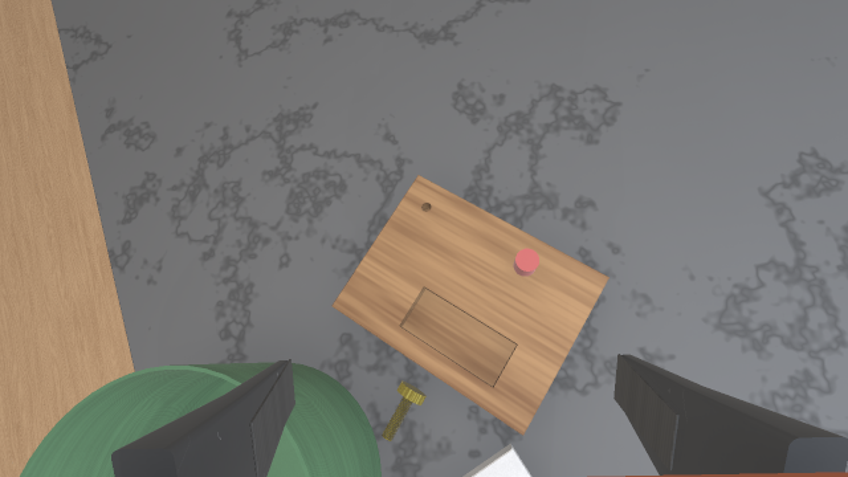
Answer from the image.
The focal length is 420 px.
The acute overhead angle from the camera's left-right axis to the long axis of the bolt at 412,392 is 60°.
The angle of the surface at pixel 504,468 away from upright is 90°.
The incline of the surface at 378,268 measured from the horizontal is 0°.
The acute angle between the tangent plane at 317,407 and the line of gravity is 0°.
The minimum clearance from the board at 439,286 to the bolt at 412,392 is 1 centimeter.
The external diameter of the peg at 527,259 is 1 centimeter.
